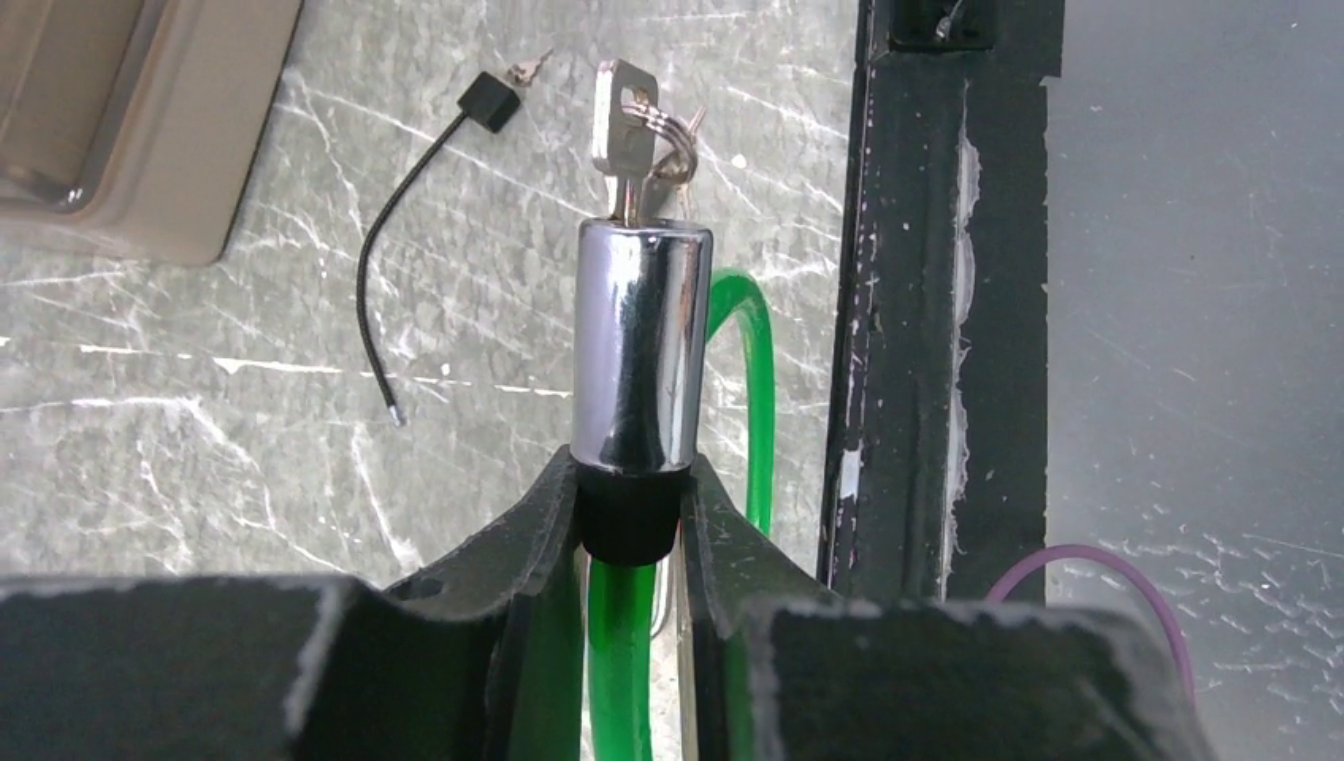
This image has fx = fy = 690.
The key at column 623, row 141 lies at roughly 0.102 m from the camera.
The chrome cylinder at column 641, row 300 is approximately 0.021 m in width.
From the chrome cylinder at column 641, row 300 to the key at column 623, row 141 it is 0.024 m.
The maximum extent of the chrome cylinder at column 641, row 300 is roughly 0.040 m.
